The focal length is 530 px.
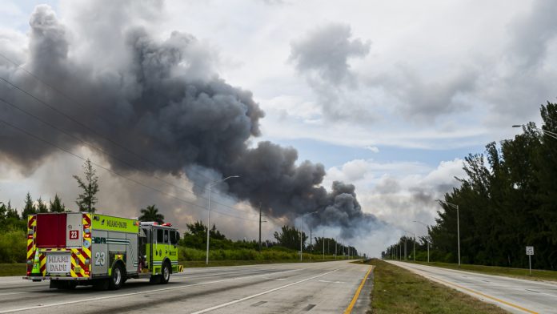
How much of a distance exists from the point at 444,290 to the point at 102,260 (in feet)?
52.0

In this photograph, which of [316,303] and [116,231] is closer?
[316,303]

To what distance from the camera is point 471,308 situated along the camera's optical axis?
16844 mm

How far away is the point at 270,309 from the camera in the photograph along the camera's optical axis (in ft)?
50.0

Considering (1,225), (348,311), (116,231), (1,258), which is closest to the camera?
(348,311)

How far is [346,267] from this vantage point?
68125 millimetres

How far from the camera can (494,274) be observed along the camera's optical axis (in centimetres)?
5759

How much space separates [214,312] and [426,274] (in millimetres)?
39736

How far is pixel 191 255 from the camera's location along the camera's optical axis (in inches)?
2522

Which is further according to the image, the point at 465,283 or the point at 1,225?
the point at 1,225

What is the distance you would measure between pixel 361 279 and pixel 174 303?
22142mm

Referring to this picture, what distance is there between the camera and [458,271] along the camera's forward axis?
6738cm

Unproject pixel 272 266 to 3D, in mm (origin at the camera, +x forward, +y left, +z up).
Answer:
(63875, 722, -13133)

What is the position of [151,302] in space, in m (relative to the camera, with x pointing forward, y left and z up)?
(16.39, 3.91, -4.48)

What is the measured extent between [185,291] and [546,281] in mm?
33801

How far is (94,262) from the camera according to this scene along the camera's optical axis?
65.7 feet

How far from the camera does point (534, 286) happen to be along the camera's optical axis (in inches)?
1332

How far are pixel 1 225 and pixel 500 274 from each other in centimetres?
5126

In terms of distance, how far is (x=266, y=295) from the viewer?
65.2ft

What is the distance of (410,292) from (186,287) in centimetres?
994

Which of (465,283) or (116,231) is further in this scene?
(465,283)

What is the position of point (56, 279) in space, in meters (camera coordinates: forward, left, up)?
(20.03, 8.37, -4.60)

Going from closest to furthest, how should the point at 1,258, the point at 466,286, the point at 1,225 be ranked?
the point at 466,286 → the point at 1,258 → the point at 1,225
